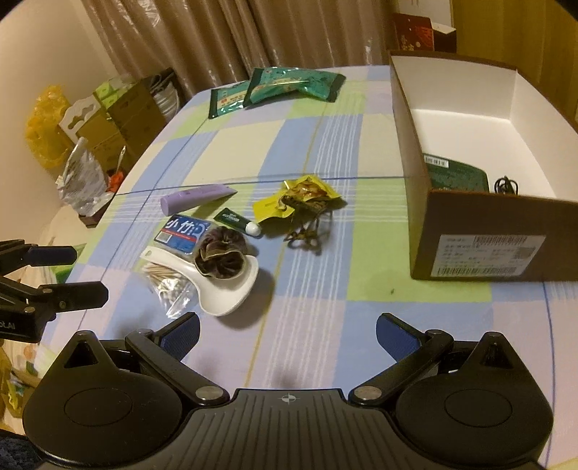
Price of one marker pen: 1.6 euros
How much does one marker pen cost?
One marker pen costs 1.6 euros.
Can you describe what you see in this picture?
My black gripper is over a table with a striped blue, green and white cloth, where a small pile of assorted items, a dark green packet and an open box are laid out.
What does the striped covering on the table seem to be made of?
It looks like it is made of fabric or a smooth cloth-like plastic.
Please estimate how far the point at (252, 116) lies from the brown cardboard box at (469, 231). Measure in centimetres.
roughly 48.1cm
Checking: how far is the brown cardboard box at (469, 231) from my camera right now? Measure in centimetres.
roughly 16.5cm
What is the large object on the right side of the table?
It is an open brown cardboard box with a white inside.
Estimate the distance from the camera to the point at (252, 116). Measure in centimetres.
roughly 51.1cm
